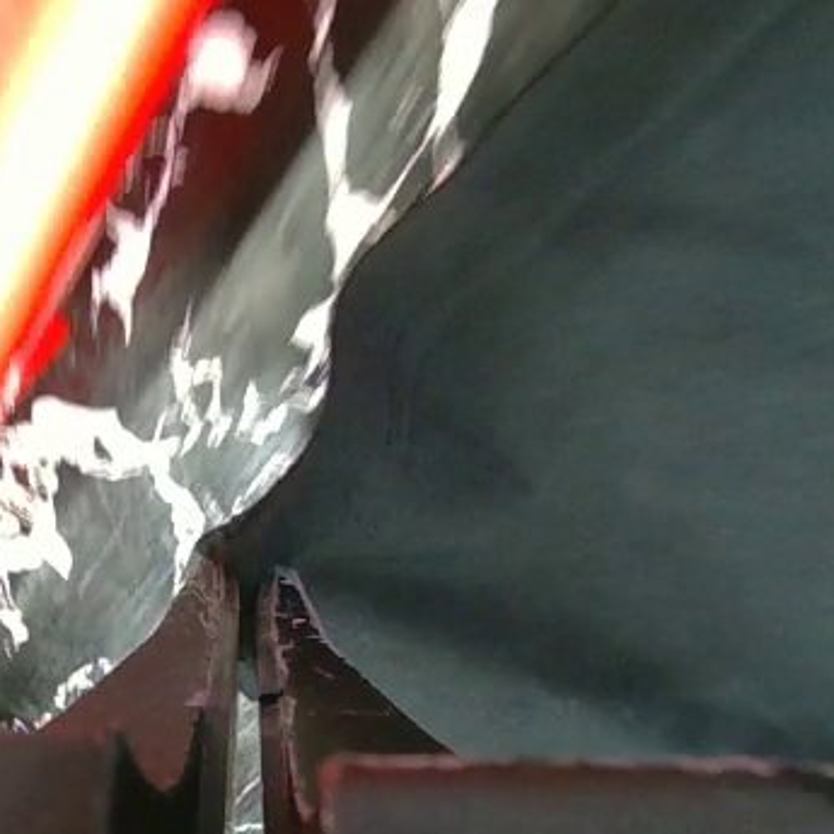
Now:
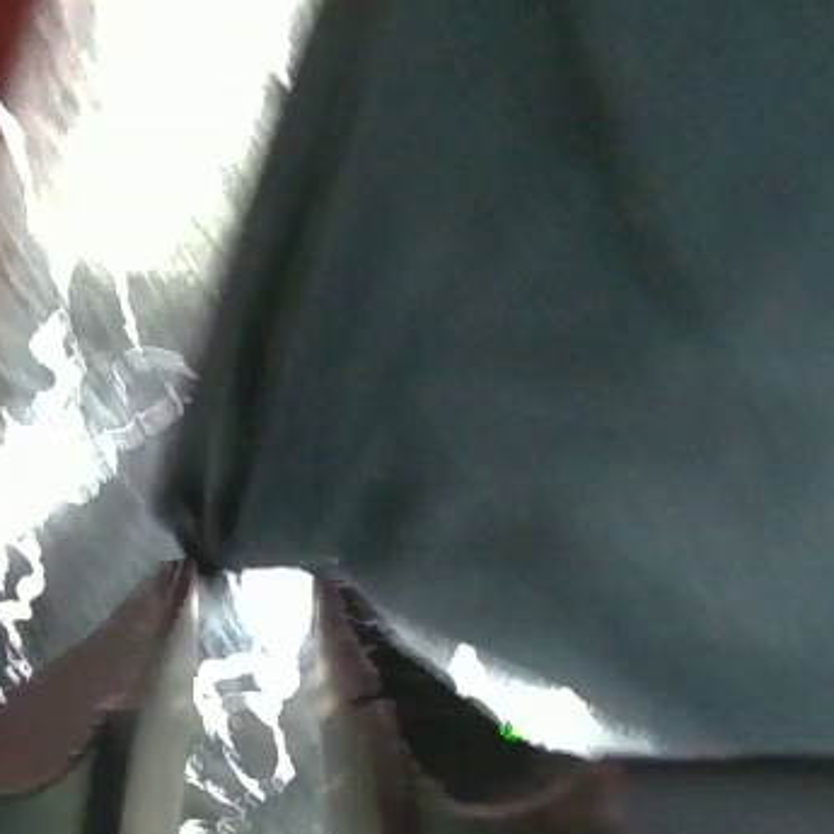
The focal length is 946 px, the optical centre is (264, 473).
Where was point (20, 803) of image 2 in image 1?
on the gripper
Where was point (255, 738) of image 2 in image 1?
hidden
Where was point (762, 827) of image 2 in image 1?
on the gripper
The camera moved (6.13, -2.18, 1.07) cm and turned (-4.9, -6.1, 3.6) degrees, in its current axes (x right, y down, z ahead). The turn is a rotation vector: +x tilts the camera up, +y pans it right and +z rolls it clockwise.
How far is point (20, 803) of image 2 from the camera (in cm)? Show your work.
Same point in image 1: it moves with the camera, so can't triangulate
Depth by eye ≈ 7.7 cm
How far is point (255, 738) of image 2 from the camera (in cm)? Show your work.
Same point in image 1: hidden, so can't triangulate
Depth by eye ≈ 20.6 cm
